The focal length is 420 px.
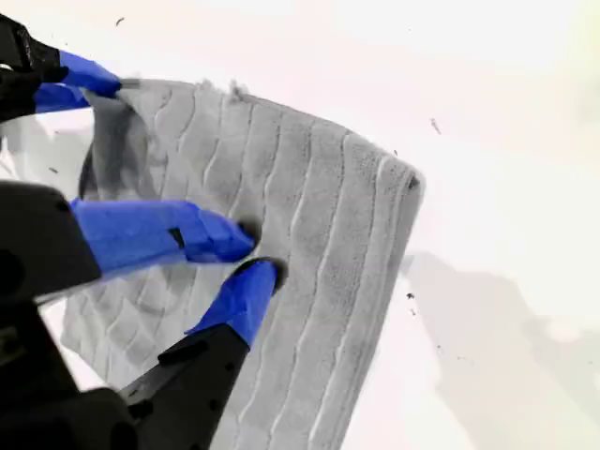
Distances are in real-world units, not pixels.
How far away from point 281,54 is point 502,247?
6.34 inches

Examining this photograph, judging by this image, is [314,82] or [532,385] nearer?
[532,385]

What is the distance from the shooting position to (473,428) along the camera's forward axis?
0.205 m

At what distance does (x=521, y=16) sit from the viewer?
17.6cm

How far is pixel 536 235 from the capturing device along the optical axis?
7.29 inches

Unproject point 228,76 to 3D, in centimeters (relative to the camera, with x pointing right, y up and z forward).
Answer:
(-4.9, 9.6, 27.6)

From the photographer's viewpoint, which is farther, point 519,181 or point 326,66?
point 326,66

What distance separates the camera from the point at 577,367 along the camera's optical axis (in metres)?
0.179

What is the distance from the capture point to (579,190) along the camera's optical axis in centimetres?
17.4

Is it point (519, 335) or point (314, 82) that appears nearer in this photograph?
point (519, 335)

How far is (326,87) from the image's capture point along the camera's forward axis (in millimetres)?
234

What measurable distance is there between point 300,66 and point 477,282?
0.493ft

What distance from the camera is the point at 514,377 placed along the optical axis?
0.635 feet

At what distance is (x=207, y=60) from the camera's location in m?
0.287

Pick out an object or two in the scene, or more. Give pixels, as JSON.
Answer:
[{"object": "towel", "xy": [309, 244]}]

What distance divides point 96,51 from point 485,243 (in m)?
0.358

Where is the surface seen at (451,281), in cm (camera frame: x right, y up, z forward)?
(7.2, -2.8, 20.8)

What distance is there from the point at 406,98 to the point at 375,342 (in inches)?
4.97
